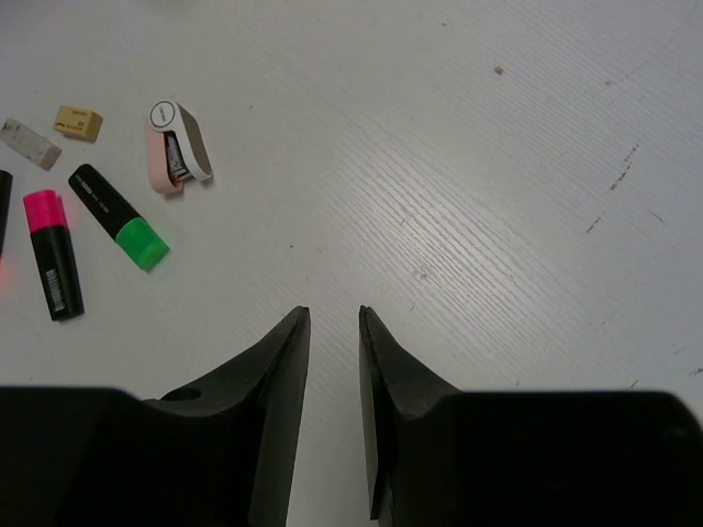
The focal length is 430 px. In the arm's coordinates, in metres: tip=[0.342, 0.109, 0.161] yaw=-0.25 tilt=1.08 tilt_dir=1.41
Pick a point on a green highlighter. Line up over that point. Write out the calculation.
Green highlighter: pixel (105, 203)
Spot straight below the gripper: (378, 334)
Gap right in the image ~ -0.209 m
Gap up in the image ~ 0.097 m
Image right, in the arm's axes = (cos(yaw), sin(yaw)) = (cos(-0.25), sin(-0.25)) = (0.969, -0.247)
Image up, in the arm's axes = (-sin(yaw), cos(yaw)) = (0.247, 0.969)
Move = gap right * image right + gap up * image up = -0.209 * (0.969, -0.247) + 0.097 * (0.247, 0.969) = (-0.179, 0.146) m
Goal = tip + move = (0.342, 0.109) + (-0.179, 0.146) = (0.163, 0.255) m
Length of the move = sqrt((-0.179)**2 + 0.146**2) = 0.231 m
Lined up before moving (within 0.02 m)? 0.231 >= 0.02, so no
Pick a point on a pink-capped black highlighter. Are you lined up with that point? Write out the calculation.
Pink-capped black highlighter: pixel (47, 222)
Spot straight below the gripper: (378, 334)
Gap right in the image ~ -0.260 m
Gap up in the image ~ 0.085 m
Image right, in the arm's axes = (cos(yaw), sin(yaw)) = (cos(-0.25), sin(-0.25)) = (0.969, -0.247)
Image up, in the arm's axes = (-sin(yaw), cos(yaw)) = (0.247, 0.969)
Move = gap right * image right + gap up * image up = -0.260 * (0.969, -0.247) + 0.085 * (0.247, 0.969) = (-0.231, 0.147) m
Goal = tip + move = (0.342, 0.109) + (-0.231, 0.147) = (0.111, 0.256) m
Length of the move = sqrt((-0.231)**2 + 0.147**2) = 0.274 m
Lined up (within 0.02 m)? 0.274 >= 0.02, so no
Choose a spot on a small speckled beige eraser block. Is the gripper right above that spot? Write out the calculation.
Small speckled beige eraser block: pixel (79, 123)
Spot straight below the gripper: (378, 334)
Gap right in the image ~ -0.242 m
Gap up in the image ~ 0.167 m
Image right, in the arm's axes = (cos(yaw), sin(yaw)) = (cos(-0.25), sin(-0.25)) = (0.969, -0.247)
Image up, in the arm's axes = (-sin(yaw), cos(yaw)) = (0.247, 0.969)
Move = gap right * image right + gap up * image up = -0.242 * (0.969, -0.247) + 0.167 * (0.247, 0.969) = (-0.193, 0.222) m
Goal = tip + move = (0.342, 0.109) + (-0.193, 0.222) = (0.149, 0.331) m
Length of the move = sqrt((-0.193)**2 + 0.222**2) = 0.294 m
Lined up (within 0.02 m)? 0.294 >= 0.02, so no
